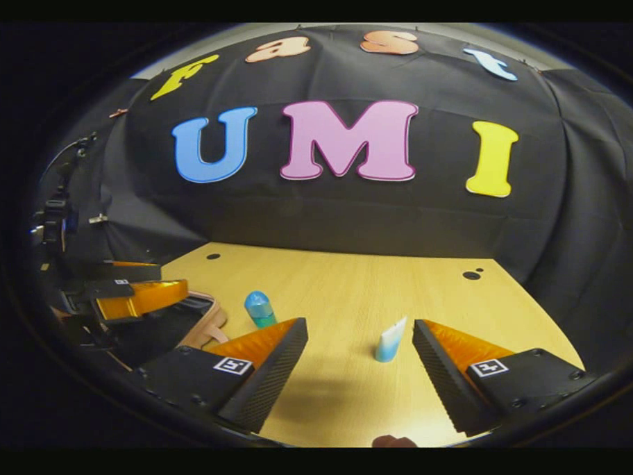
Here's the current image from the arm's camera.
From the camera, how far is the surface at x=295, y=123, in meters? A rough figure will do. 0.52
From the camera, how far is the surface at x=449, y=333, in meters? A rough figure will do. 0.10
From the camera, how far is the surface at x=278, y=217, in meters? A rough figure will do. 0.69
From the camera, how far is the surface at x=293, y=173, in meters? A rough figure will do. 0.60
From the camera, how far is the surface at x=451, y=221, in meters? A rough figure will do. 0.54
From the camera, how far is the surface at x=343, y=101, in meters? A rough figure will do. 0.46
